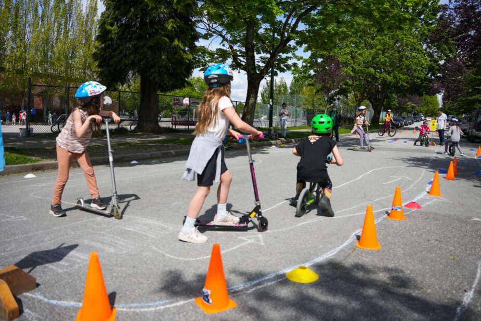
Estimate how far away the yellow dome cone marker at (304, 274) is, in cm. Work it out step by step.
Opposite edges: (285, 275), (318, 275)
True size parallel to the image plane ≈ 29.8 cm
Size in pixels = 318 − 285 = 33 px
Focal length ≈ 370 px
Distance from the camera = focal length × true size ÷ size in pixels = 370 × 29.8 ÷ 33 = 334.1 cm
